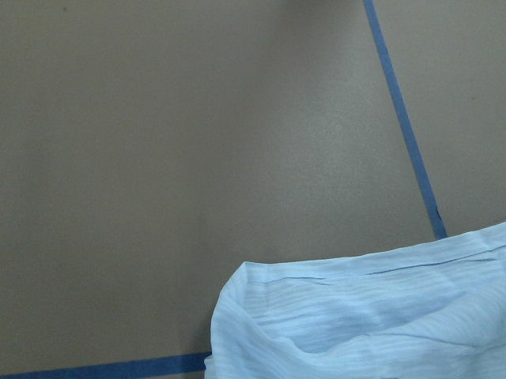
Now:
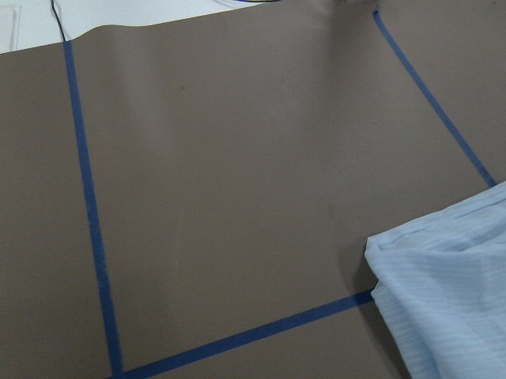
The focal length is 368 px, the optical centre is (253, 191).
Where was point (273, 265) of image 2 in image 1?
[85, 285]
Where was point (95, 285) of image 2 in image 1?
out of view
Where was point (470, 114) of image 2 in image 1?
[441, 132]
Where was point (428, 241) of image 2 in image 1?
[318, 299]
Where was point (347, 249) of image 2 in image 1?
[200, 285]
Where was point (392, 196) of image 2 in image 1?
[293, 222]
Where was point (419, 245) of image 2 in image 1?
[302, 303]
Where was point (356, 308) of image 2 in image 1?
[179, 376]
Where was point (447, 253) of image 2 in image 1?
[339, 323]
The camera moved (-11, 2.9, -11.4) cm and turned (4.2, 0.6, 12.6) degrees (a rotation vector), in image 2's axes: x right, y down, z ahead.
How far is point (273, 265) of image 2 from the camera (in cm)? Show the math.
In image 1: (85, 285)
Lens distortion: small
Corrected for the turn = (85, 285) rotated by (-4.2, -0.6, -12.6) degrees = (104, 351)
Disparity in x = 104 - 273 = -169 px
Pixels from centre = 104 - 253 = -149 px
Depth = (focal length * move right - pixels from centre * move ahead) / disparity = (368 * (-11) - (-149) * (-11.4)) / (-169) = (-4048 - 1698.6) / (-169) = -5746.6 / (-169) = 34.0 cm
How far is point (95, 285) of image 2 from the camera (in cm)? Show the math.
In image 1: out of view, so can't triangulate
Estimated depth ~ 32.5 cm
